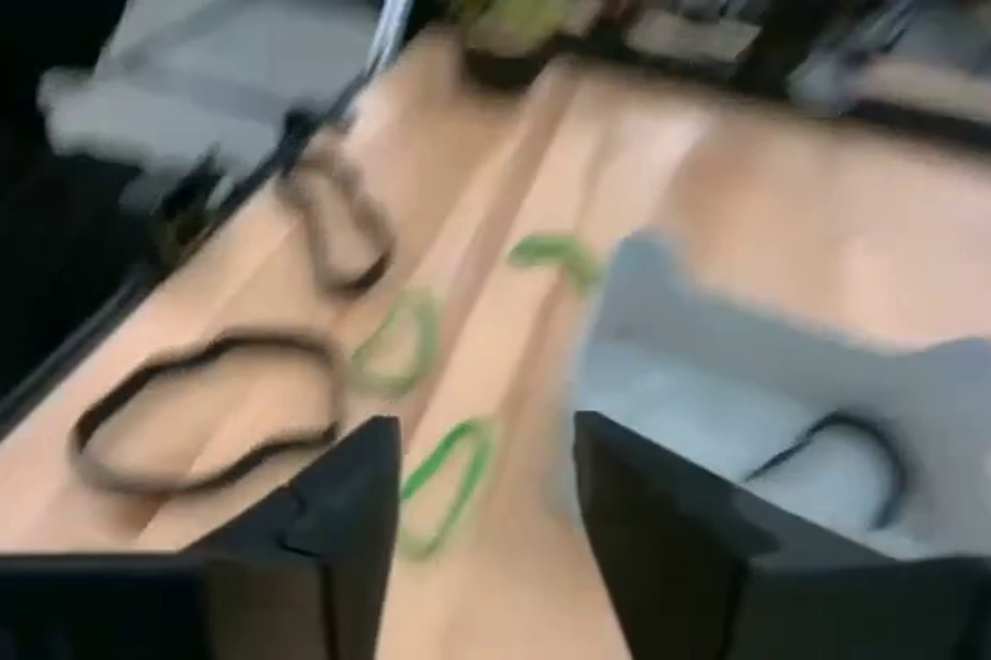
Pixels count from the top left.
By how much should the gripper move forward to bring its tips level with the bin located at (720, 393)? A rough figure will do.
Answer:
Approximately 20 cm.
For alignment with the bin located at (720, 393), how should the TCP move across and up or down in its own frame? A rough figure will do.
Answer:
Move the gripper 15 cm right and 9 cm down.
